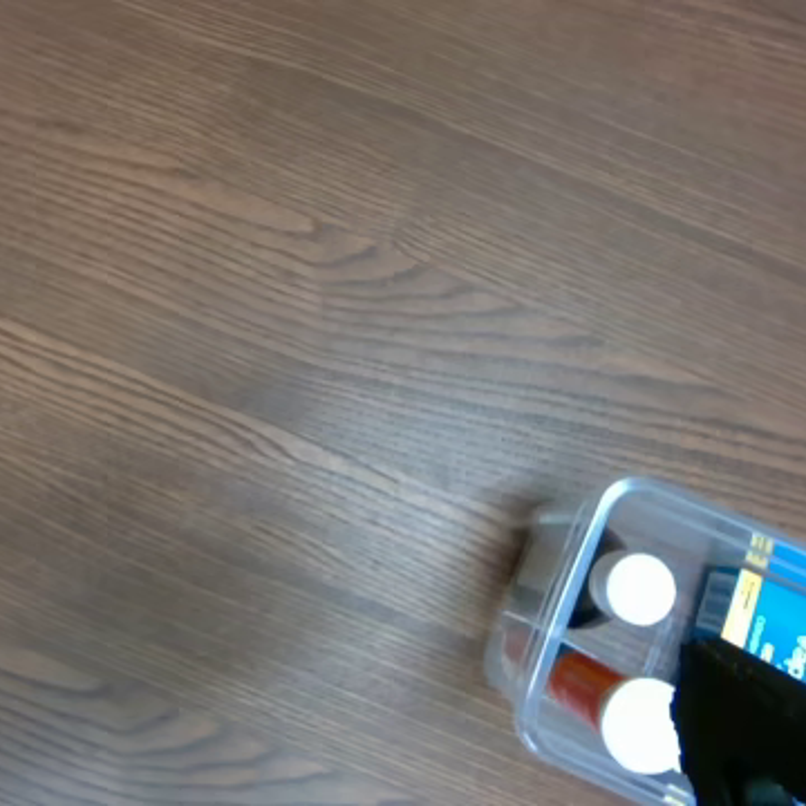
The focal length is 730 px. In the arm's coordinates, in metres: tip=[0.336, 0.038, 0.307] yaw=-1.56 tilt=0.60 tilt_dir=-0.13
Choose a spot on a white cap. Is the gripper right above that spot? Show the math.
White cap: at (632, 580)
Going straight down, the gripper lands at: (268, 544)
Offset right in the picture ≈ 0.149 m
Offset up in the picture ≈ -0.010 m
Picture right, in the arm's axes = (cos(yaw), sin(yaw)) = (cos(-1.56), sin(-1.56)) = (0.011, -1.000)
Picture up, in the arm's axes = (-sin(yaw), cos(yaw)) = (1.000, 0.011)
Move = offset right · picture right + offset up · picture up = 0.149 · (0.011, -1.000) + (-0.010) · (1.000, 0.011) = (-0.008, -0.149) m
Goal = tip + move = (0.336, 0.038) + (-0.008, -0.149) = (0.328, -0.111) m
Distance to move = √((-0.008)² + (-0.149)²) = 0.149 m
Lined up (within 0.02 m)? 0.149 ≥ 0.02, so no
